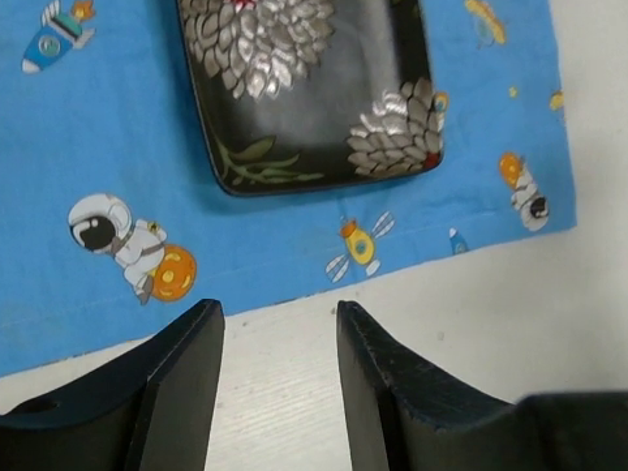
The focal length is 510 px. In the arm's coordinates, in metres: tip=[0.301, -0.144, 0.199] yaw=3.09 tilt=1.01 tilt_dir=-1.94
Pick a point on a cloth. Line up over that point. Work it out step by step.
Cloth: pixel (22, 162)
Going straight down, the gripper lands at: (153, 292)
Offset right in the image ≈ -0.073 m
Offset up in the image ≈ 0.074 m
Image right, in the arm's axes = (cos(yaw), sin(yaw)) = (cos(3.09), sin(3.09)) = (-0.999, 0.052)
Image up, in the arm's axes = (-sin(yaw), cos(yaw)) = (-0.052, -0.999)
Move = offset right × image right + offset up × image up = -0.073 × (-0.999, 0.052) + 0.074 × (-0.052, -0.999) = (0.069, -0.078) m
Goal = tip + move = (0.301, -0.144) + (0.069, -0.078) = (0.370, -0.222) m
Distance to move = √(0.069² + (-0.078)²) = 0.104 m
Lined up already (within 0.02 m)? 0.104 ≥ 0.02, so no
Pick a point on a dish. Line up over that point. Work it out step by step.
Dish: pixel (314, 97)
Going straight down, the gripper lands at: (153, 292)
Offset right in the image ≈ 0.109 m
Offset up in the image ≈ 0.136 m
Image right, in the arm's axes = (cos(yaw), sin(yaw)) = (cos(3.09), sin(3.09)) = (-0.999, 0.052)
Image up, in the arm's axes = (-sin(yaw), cos(yaw)) = (-0.052, -0.999)
Move = offset right × image right + offset up × image up = 0.109 × (-0.999, 0.052) + 0.136 × (-0.052, -0.999) = (-0.116, -0.130) m
Goal = tip + move = (0.301, -0.144) + (-0.116, -0.130) = (0.185, -0.274) m
Distance to move = √((-0.116)² + (-0.130)²) = 0.174 m
Lined up already (within 0.02 m)? 0.174 ≥ 0.02, so no
